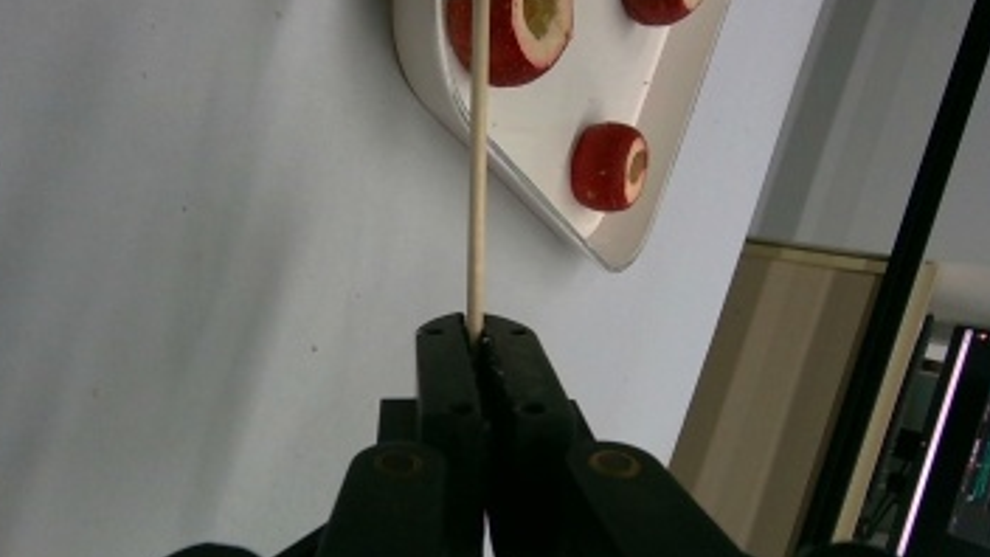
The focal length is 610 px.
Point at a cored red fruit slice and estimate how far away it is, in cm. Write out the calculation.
Pixel: (611, 156)
Opposite edges: (610, 125), (610, 209)
Size in pixels = 209 - 125 = 84 px
Physical size ≈ 2.7 cm
Depth = focal length * physical size / size in pixels = 610 * 2.7 / 84 = 19.6 cm
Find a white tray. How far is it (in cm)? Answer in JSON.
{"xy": [622, 80], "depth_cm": 21.8}
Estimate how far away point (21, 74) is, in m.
0.083
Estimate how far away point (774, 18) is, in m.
0.358
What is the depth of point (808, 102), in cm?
141.8
